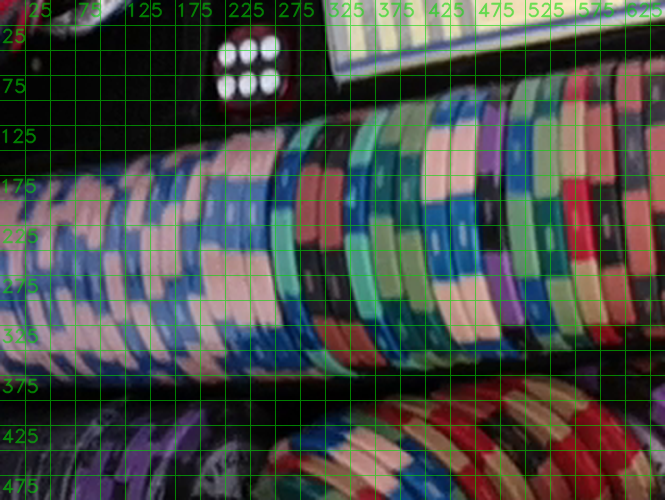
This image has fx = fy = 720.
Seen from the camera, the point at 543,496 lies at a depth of 92 mm.
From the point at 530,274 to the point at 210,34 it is 78 mm.
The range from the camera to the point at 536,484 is 92 mm.
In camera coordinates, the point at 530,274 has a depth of 84 mm.
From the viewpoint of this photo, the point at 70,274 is 106 mm away.
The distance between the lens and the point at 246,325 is 98 mm.
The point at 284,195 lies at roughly 95 mm from the camera.
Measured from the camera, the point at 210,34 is 129 mm away.
